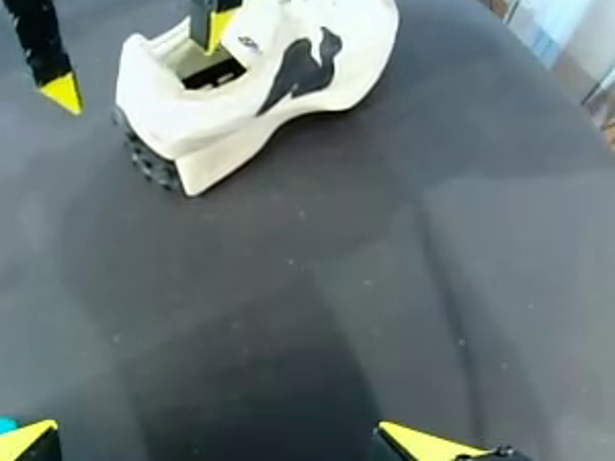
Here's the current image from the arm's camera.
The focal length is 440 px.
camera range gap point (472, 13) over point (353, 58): 12.9 centimeters
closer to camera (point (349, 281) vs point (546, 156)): Point (349, 281)
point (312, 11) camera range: 31.0 centimeters
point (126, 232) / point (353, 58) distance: 23.1 centimeters
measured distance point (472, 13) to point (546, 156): 21.2 centimeters
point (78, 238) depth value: 29.8 centimeters
